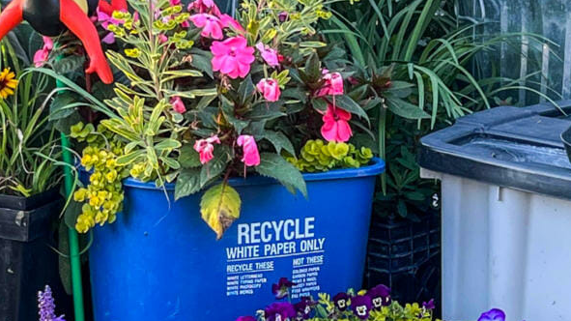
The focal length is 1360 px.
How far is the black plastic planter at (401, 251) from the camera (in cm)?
363.3
